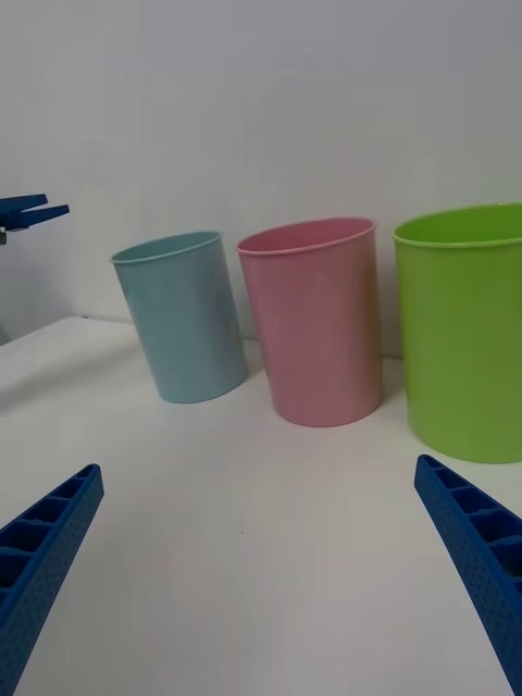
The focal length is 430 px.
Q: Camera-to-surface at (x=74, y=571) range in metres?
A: 0.394
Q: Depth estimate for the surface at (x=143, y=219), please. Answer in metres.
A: 0.783
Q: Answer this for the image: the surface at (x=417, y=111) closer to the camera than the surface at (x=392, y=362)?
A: Yes.
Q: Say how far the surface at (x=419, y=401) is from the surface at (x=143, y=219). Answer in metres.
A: 0.594
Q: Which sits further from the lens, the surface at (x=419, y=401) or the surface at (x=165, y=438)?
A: surface at (x=165, y=438)
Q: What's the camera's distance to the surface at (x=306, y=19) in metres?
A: 0.455
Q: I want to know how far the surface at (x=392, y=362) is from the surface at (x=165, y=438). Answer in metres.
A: 0.334
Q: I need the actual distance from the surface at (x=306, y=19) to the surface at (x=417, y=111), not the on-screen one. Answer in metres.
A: 0.158
